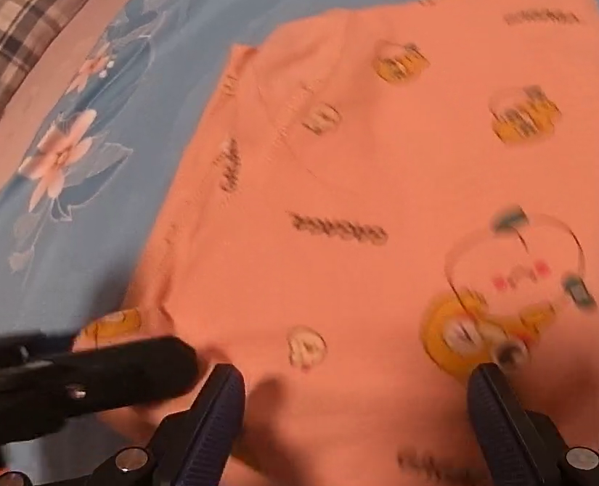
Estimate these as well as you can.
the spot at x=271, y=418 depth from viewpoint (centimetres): 12.5
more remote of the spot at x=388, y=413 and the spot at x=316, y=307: spot at x=316, y=307
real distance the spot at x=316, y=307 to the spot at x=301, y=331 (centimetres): 0.9
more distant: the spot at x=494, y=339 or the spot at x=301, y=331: spot at x=301, y=331
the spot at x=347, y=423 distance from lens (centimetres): 11.6
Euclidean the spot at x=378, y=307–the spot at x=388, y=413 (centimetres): 3.2
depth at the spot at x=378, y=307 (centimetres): 12.9
